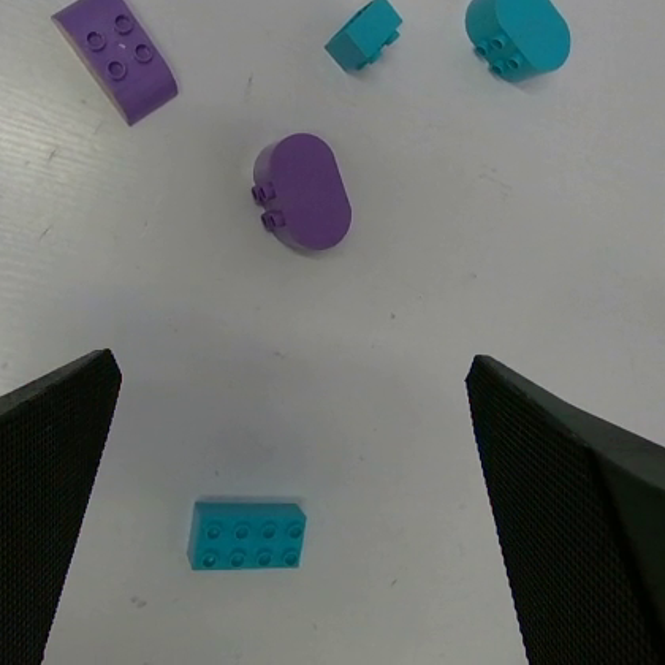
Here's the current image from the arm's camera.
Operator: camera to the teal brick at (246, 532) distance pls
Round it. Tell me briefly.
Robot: 34cm, roughly.
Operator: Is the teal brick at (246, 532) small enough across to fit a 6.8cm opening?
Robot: yep
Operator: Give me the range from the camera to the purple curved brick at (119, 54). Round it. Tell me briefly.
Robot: 30cm or so.
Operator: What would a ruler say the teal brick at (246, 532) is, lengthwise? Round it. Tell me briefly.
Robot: Approximately 6cm.
